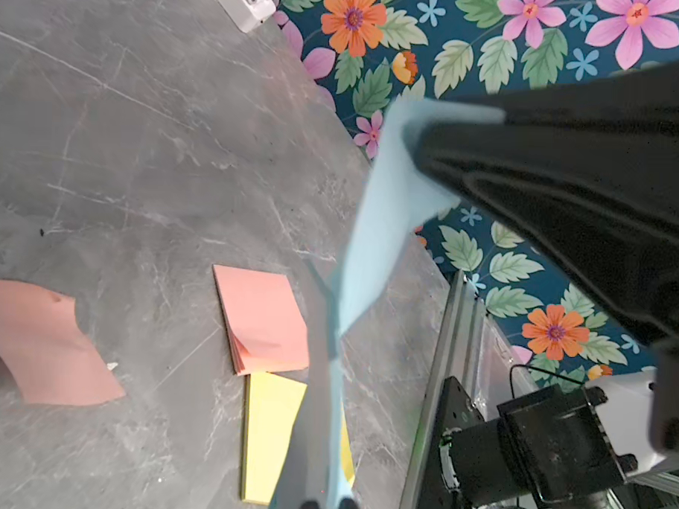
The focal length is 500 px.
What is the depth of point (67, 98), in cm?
32.0
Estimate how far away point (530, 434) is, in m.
0.389
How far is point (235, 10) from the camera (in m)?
0.538
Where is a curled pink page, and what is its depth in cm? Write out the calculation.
Location: (56, 366)
Edges: (2, 280), (86, 405)
Apparent size = √((86 - 2)² + (405 - 280)²) = 151 px
Physical size ≈ 6.9 cm
Distance from the camera = focal length · physical size / apparent size = 500 · 6.9 / 151 = 22.8 cm
